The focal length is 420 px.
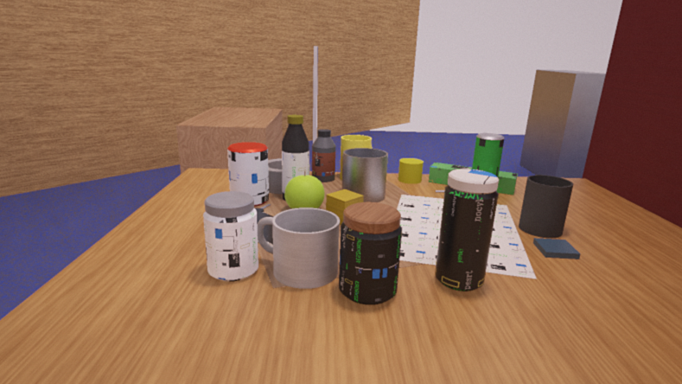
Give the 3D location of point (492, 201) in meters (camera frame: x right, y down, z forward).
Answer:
(0.178, 0.011, 0.493)

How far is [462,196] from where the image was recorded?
0.493 metres

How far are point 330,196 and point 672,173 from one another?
2.095 ft

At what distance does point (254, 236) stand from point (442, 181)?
1.821 ft

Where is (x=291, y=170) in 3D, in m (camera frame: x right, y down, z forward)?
(-0.094, -0.041, 0.800)

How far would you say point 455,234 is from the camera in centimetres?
50.9

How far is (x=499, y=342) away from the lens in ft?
1.442

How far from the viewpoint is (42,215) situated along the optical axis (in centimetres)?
236.5

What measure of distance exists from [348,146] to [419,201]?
20.4 centimetres

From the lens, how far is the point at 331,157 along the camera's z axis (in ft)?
3.083

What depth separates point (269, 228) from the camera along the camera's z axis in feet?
2.221

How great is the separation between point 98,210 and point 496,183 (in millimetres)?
2552

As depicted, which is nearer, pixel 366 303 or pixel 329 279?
pixel 366 303

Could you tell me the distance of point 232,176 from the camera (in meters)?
0.776

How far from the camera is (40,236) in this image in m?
2.112

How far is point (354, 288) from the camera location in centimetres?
48.9

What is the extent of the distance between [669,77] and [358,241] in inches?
29.03

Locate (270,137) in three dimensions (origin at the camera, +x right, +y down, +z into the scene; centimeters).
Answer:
(-38.2, -29.2, 225.7)

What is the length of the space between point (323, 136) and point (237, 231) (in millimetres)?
461
